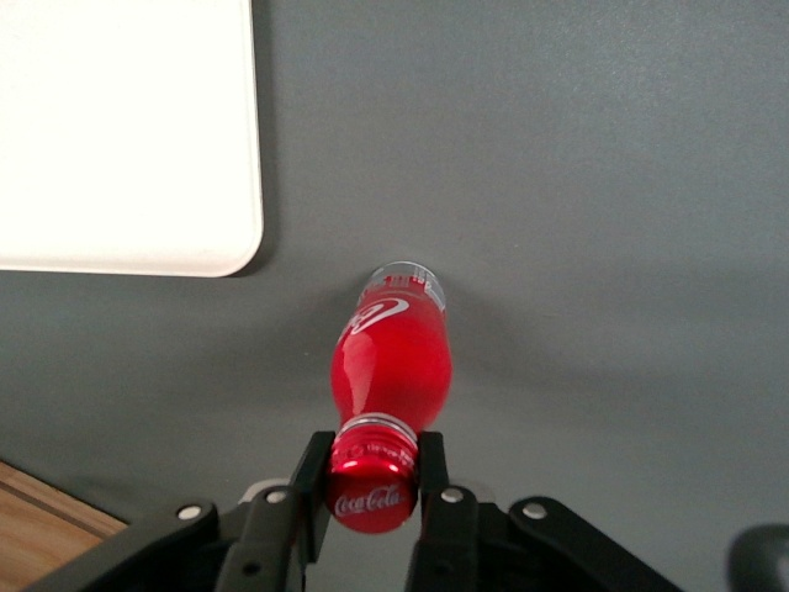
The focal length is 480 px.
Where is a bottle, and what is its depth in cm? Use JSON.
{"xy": [392, 360], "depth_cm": 17.0}
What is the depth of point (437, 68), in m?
0.264
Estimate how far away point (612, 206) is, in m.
0.281
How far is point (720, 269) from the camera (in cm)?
28.9
